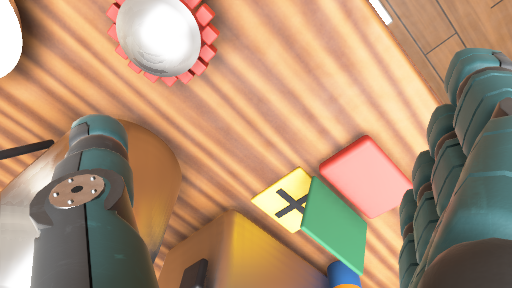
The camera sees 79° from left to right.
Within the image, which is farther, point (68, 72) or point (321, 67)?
point (68, 72)

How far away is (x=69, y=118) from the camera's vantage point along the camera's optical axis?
460mm

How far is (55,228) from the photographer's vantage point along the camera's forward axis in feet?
0.324

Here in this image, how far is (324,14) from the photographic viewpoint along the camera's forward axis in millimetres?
357

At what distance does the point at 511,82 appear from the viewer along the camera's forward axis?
0.330ft

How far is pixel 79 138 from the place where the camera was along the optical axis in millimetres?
154

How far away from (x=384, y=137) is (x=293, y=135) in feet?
0.425

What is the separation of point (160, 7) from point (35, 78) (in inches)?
9.73

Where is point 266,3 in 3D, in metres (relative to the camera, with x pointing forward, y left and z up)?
(0.355, -0.012, 0.161)

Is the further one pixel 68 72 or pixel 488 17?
pixel 488 17

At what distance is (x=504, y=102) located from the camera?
8.9 centimetres

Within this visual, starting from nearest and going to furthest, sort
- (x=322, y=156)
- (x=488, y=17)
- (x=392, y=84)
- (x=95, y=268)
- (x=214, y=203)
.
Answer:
(x=95, y=268) → (x=392, y=84) → (x=322, y=156) → (x=214, y=203) → (x=488, y=17)

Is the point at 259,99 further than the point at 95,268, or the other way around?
the point at 259,99

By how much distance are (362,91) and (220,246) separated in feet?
0.992

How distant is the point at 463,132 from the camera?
109mm

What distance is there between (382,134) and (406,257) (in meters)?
0.315

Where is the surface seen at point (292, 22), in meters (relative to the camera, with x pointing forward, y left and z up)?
(0.364, -0.043, 0.143)

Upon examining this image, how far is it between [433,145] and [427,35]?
1300 millimetres

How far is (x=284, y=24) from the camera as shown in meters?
0.366

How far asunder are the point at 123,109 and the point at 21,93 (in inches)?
5.71

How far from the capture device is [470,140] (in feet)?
0.336

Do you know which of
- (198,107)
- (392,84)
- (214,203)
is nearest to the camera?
(392,84)

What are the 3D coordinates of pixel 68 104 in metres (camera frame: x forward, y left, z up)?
(0.446, 0.270, 0.057)
